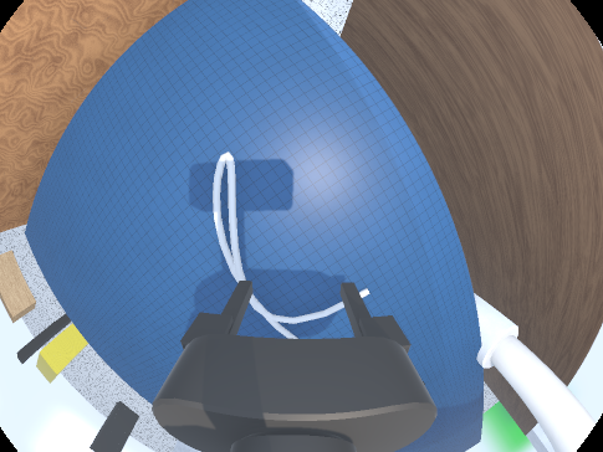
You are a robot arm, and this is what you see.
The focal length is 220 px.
1. Which is the more distant of the point at (403, 176) and the point at (386, 42)?
Looks like the point at (386, 42).
2. Which is the more distant of the point at (239, 37) and the point at (101, 190)?
Looks like the point at (101, 190).
3. depth from camera for the point at (180, 90)
15.1 centimetres, roughly.
